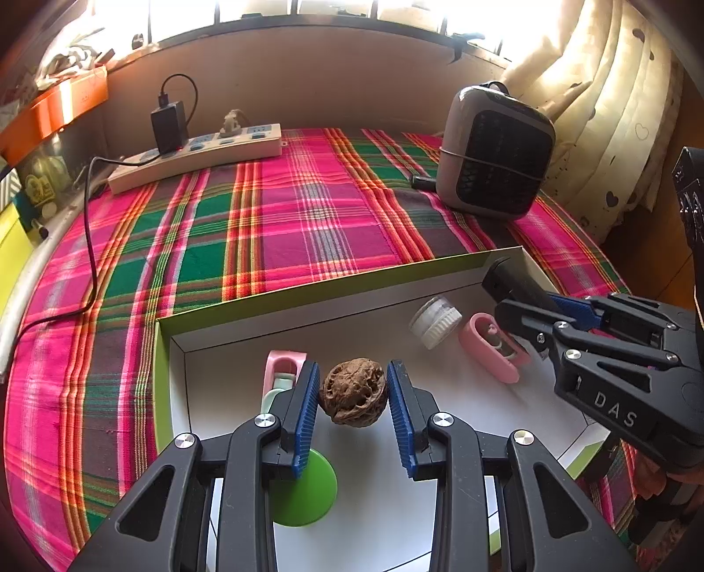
Looking through the camera, pixel 270,410 is about 84 mm away.
Out of pixel 490,246 and pixel 144,454, closest to the camera is pixel 144,454.
From the lens, pixel 361,390 is about 100 mm away.
Looking through the camera, pixel 267,474 is about 64 mm away.
Along the camera's viewing axis, pixel 138,387 is 116 mm out.
The distance between the lens and pixel 370,73 is 359 mm.
Pixel 370,73 and pixel 138,387 are 537 mm apart.
